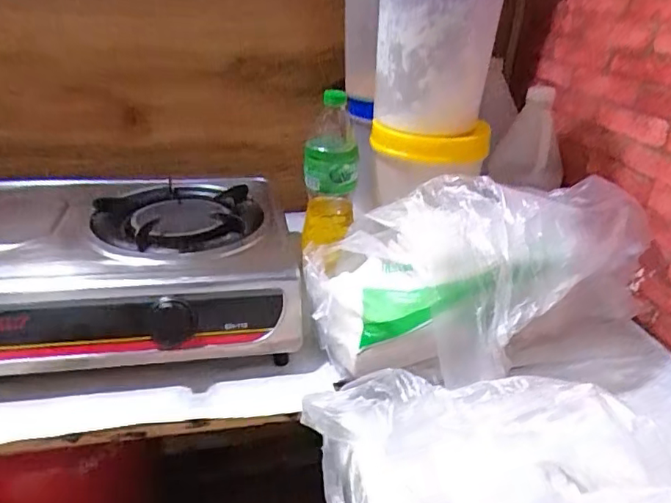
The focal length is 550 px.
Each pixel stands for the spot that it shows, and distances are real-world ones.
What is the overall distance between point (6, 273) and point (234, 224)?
26.8 centimetres

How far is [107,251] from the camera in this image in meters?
0.69

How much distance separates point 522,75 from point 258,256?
2.043ft

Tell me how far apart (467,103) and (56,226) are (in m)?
0.58

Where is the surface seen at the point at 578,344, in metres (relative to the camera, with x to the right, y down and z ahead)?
(0.306, 0.117, 0.699)

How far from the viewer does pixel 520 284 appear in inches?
23.14

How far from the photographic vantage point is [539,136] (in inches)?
31.40

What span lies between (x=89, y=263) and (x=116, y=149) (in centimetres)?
48.3

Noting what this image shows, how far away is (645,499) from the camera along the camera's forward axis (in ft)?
1.24

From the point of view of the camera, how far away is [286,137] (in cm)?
103.7

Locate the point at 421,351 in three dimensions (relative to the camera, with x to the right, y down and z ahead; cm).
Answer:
(10.0, 11.6, 64.1)

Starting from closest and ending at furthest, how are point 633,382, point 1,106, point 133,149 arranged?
point 633,382 < point 1,106 < point 133,149

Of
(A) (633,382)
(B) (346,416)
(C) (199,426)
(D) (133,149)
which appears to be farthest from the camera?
(D) (133,149)

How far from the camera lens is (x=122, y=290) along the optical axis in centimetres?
62.8

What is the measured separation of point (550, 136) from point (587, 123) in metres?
0.05

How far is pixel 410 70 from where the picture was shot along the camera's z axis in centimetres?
64.7

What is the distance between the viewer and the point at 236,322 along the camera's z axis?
625 mm

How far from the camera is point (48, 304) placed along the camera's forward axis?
1.991 feet

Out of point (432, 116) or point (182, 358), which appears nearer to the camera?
point (182, 358)

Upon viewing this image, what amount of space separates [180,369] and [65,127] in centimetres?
59.8

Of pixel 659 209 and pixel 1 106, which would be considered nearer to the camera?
pixel 659 209

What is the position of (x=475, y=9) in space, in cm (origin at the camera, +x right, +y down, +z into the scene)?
(15.2, -26.2, 60.1)

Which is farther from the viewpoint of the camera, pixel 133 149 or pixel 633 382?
pixel 133 149
